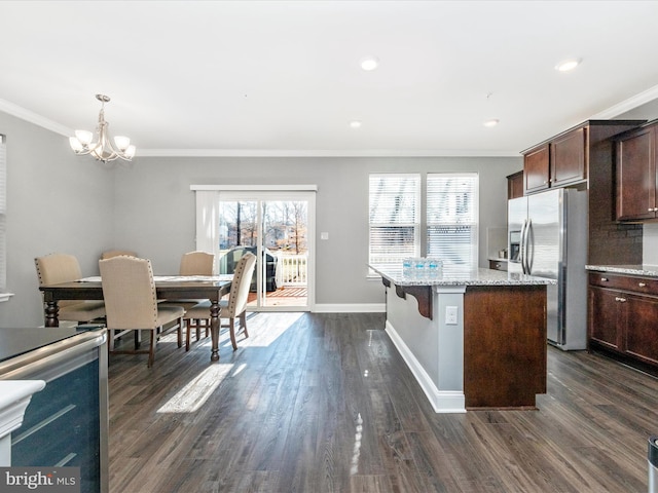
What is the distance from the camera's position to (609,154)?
3404mm

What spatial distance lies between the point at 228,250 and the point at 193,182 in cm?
126

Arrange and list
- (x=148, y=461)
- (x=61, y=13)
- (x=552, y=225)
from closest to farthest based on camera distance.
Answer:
1. (x=148, y=461)
2. (x=61, y=13)
3. (x=552, y=225)

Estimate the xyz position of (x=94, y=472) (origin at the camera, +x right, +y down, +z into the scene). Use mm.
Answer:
(-785, 758, 1093)

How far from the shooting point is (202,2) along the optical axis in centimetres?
205

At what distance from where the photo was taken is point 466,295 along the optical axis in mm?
2248

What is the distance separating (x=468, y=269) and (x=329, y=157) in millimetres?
3151

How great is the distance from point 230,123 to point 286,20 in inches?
84.5

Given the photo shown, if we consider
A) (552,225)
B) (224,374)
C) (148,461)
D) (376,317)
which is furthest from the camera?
(376,317)

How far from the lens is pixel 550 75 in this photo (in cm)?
294

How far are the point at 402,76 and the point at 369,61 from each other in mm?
427

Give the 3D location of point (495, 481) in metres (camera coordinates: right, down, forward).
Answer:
(0.81, 1.15, 1.60)

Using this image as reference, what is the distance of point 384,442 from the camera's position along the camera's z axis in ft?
6.25

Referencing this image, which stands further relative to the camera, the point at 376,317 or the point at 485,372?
the point at 376,317

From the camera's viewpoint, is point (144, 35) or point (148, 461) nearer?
point (148, 461)

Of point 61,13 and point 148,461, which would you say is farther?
point 61,13

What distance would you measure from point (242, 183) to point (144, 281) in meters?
2.80

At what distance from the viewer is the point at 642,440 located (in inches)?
75.5

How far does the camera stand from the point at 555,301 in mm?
3518

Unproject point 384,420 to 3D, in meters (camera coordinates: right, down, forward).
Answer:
(0.36, 1.14, 2.13)

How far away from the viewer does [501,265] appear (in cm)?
515

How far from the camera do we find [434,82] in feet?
10.1

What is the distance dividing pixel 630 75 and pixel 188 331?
4938mm
